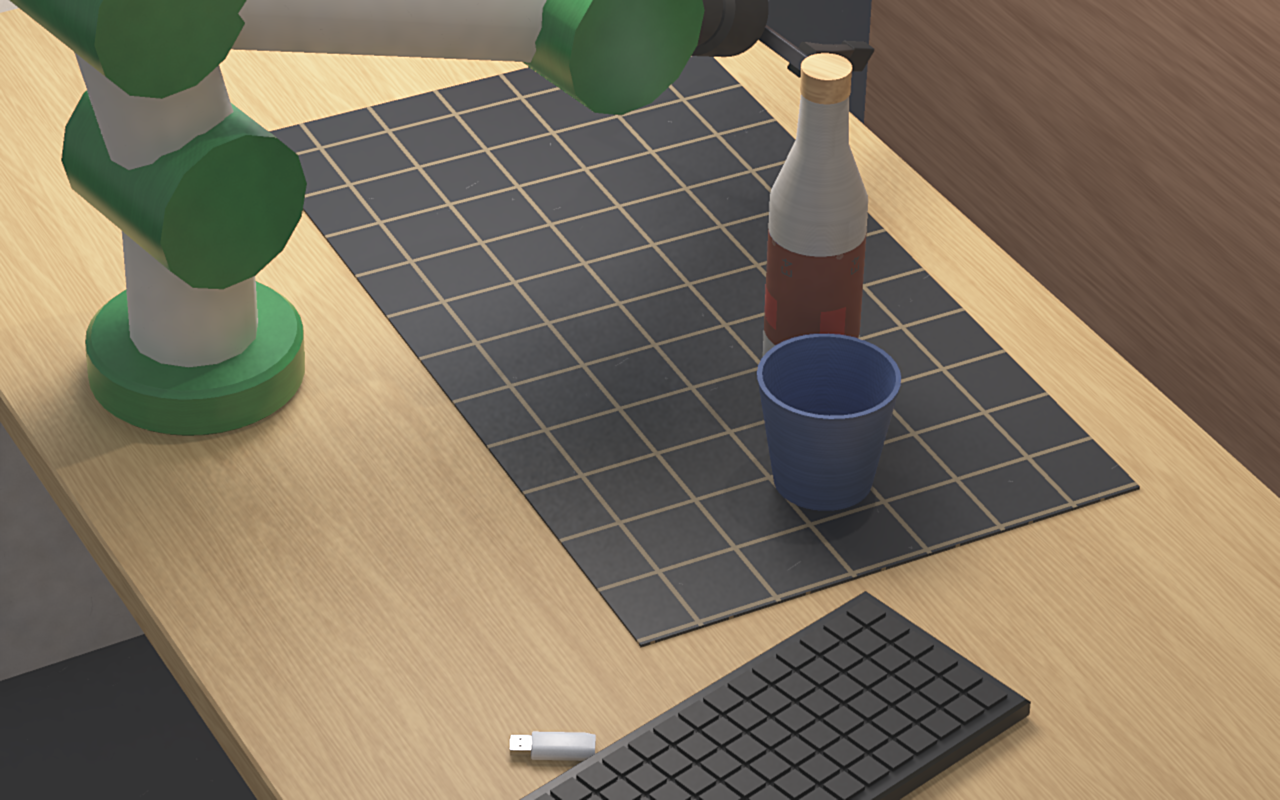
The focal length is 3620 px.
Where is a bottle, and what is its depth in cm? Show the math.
Pixel: (817, 216)
Endpoints: (770, 203), (867, 208)
Size in pixels = sqrt((867 - 770)^2 + (208 - 203)^2) = 97 px
Actual size: about 5.9 cm
Distance from the camera = focal length * actual size / size in pixels = 3620 * 5.9 / 97 = 220.2 cm
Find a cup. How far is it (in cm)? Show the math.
Pixel: (826, 417)
Endpoints: (823, 334), (847, 507)
Size in pixels = sqrt((847 - 823)^2 + (507 - 334)^2) = 175 px
Actual size: about 10.6 cm
Distance from the camera = focal length * actual size / size in pixels = 3620 * 10.6 / 175 = 219.3 cm
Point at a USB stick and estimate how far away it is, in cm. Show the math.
Pixel: (554, 746)
Endpoints: (510, 746), (594, 746)
Size in pixels = 594 - 510 = 84 px
Actual size: about 4.7 cm
Distance from the camera = focal length * actual size / size in pixels = 3620 * 4.7 / 84 = 202.5 cm
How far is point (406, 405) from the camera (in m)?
2.261
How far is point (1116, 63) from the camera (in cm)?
277.4
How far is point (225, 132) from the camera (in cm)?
213.5
